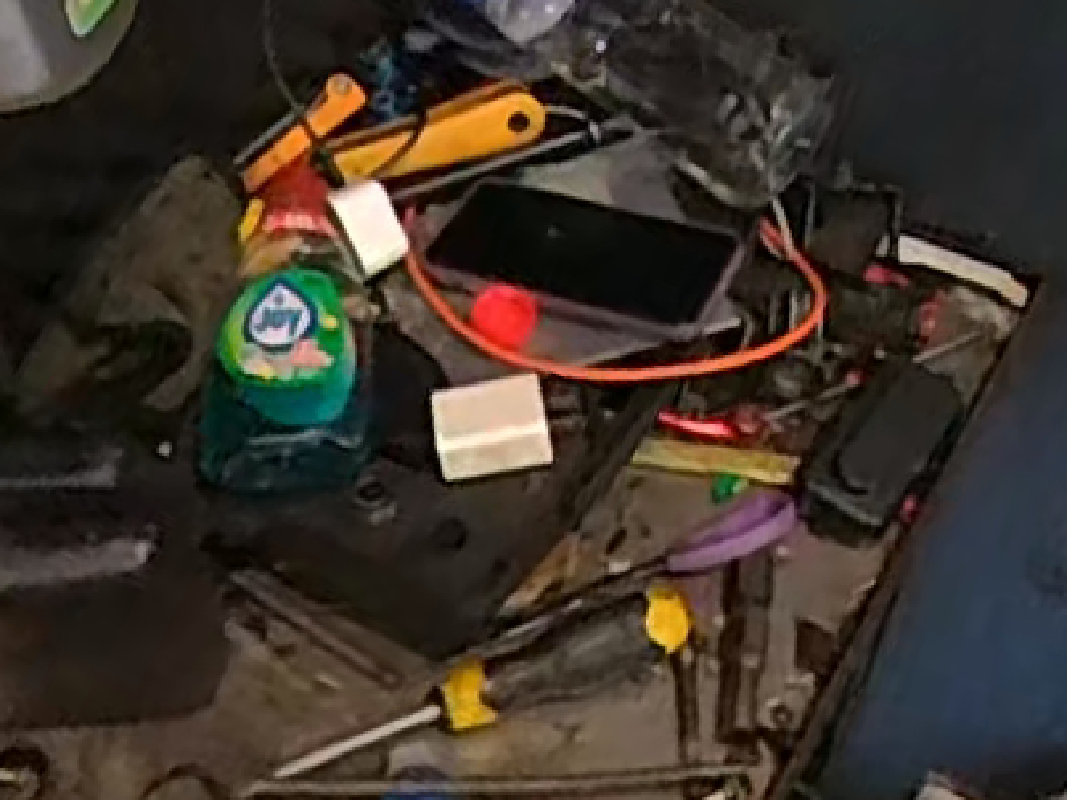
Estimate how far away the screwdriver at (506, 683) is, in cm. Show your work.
Edge pixels: (271, 770), (692, 629)
True size across the line of sight ~ 19.1 cm
Apparent size = sqrt((692 - 271)**2 + (770 - 629)**2) = 444 px
Focal length ~ 1490 px
Depth = focal length * true size / apparent size = 1490 * 19.1 / 444 = 64.1 cm
